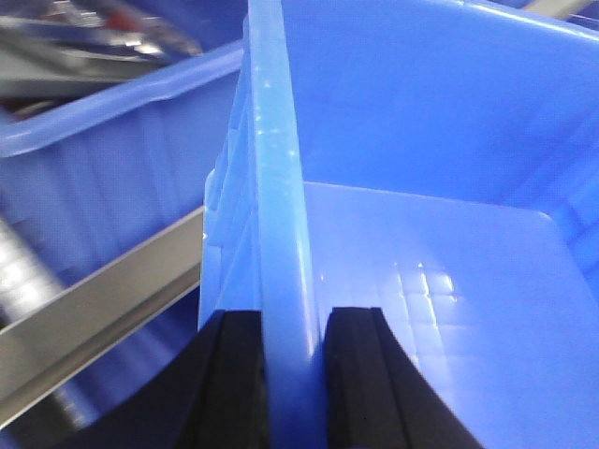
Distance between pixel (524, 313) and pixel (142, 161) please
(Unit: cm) 30.9 cm.
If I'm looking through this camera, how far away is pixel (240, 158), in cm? 18.4 cm.
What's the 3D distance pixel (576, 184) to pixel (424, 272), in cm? 16.5 cm.
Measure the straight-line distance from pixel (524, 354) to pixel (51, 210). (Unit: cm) 35.3 cm.
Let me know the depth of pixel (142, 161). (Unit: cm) 34.8 cm.
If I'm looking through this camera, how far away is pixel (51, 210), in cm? 33.6 cm.
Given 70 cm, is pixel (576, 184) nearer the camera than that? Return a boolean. True
